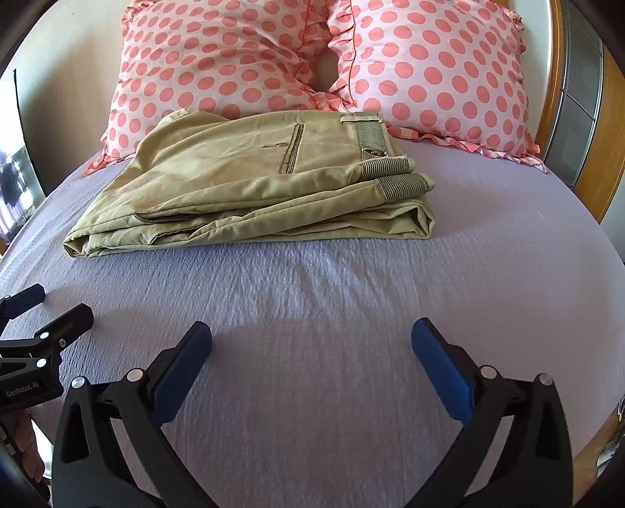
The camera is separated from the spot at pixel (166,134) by 24.5 centimetres.
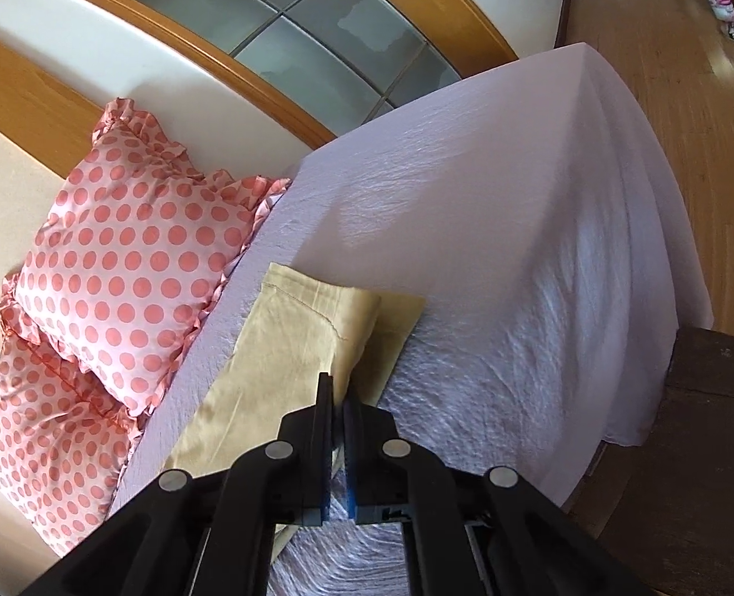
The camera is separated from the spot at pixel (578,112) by 11.9 centimetres.
